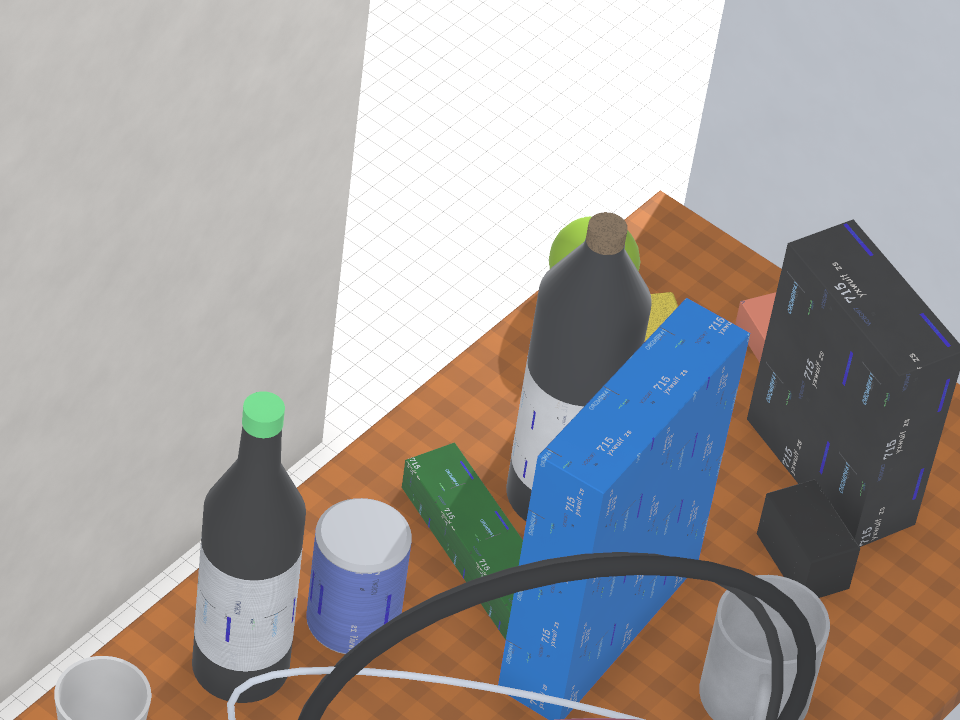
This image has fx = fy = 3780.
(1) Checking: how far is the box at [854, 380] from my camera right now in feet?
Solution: 9.8 ft
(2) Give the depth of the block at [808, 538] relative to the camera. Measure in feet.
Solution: 9.9 ft
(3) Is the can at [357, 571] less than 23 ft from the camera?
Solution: yes
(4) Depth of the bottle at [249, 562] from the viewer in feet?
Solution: 9.1 ft
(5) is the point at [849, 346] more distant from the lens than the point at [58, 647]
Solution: no
